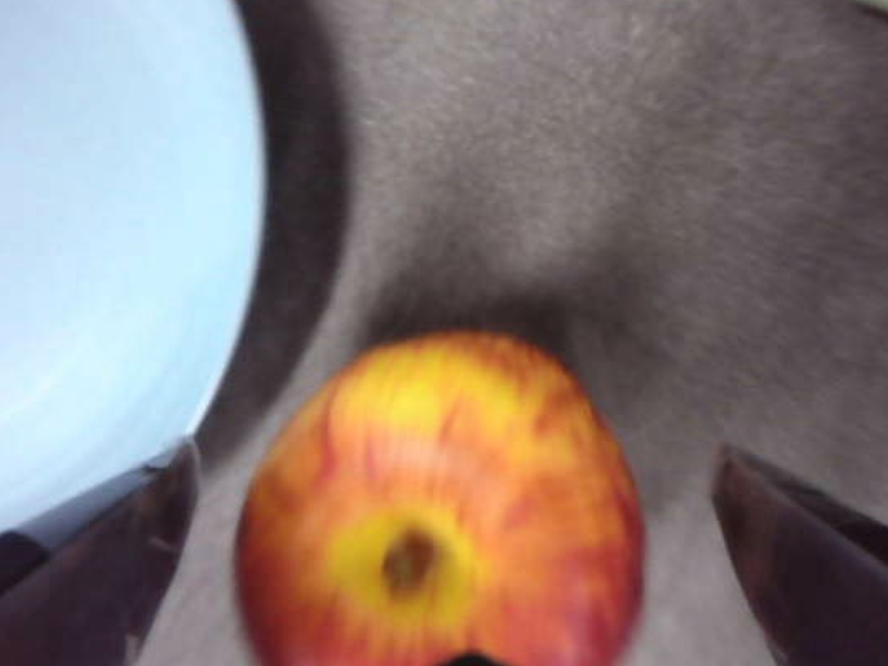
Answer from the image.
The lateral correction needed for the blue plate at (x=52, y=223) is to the left.
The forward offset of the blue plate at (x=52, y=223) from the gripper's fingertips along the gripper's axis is 0.055 meters.
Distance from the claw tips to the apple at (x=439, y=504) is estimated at 0.023 meters.
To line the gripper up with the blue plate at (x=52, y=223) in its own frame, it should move 0.094 meters left and 0.030 meters up.
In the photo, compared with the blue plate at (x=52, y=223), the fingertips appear lower.
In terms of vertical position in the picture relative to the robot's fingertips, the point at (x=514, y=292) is further up.
